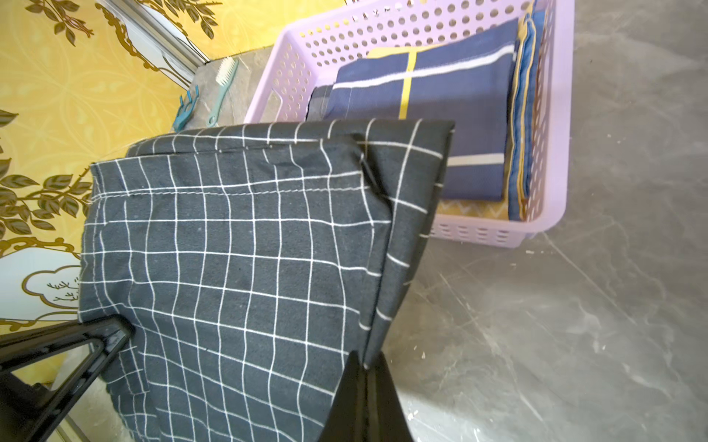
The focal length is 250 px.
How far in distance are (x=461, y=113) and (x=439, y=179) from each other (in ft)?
0.660

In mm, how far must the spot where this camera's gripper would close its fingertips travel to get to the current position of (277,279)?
55

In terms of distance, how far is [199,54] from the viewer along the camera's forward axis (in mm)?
623

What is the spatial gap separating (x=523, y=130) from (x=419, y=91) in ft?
0.383

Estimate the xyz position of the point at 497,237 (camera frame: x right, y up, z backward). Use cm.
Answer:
(11.2, -1.2, -20.4)

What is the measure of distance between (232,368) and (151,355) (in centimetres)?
7.6

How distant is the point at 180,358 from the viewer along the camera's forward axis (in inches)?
6.23

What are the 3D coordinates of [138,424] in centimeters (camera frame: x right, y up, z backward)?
(-16.6, -14.1, -18.5)

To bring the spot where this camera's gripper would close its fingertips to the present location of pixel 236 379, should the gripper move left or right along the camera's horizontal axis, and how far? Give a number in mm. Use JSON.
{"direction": "left", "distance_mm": 71}

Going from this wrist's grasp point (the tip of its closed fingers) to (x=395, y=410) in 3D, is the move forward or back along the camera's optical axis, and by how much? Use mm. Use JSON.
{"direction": "back", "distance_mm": 32}

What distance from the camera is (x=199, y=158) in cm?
13.2

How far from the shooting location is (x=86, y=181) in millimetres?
523

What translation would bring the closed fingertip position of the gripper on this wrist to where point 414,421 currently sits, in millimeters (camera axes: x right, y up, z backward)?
(46, -114, -125)

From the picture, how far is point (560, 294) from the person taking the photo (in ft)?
0.683

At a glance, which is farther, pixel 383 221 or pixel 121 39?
pixel 121 39

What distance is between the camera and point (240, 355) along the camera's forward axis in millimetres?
135

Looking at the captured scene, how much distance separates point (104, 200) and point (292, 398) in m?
0.172

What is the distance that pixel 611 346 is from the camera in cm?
18.7

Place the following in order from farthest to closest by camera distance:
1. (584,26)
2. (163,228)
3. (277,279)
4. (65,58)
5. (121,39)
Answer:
(121,39) → (65,58) → (584,26) → (163,228) → (277,279)

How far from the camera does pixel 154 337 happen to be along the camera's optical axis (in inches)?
6.48

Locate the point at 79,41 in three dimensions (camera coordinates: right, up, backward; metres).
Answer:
(-0.565, 0.338, -0.499)

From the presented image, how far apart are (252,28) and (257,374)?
2.053 ft

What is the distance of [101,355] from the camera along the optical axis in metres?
0.175

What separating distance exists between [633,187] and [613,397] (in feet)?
0.519

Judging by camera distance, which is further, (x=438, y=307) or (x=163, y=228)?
(x=438, y=307)

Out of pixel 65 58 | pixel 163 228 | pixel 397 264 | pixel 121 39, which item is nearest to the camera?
pixel 397 264

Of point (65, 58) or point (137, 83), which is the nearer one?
point (65, 58)
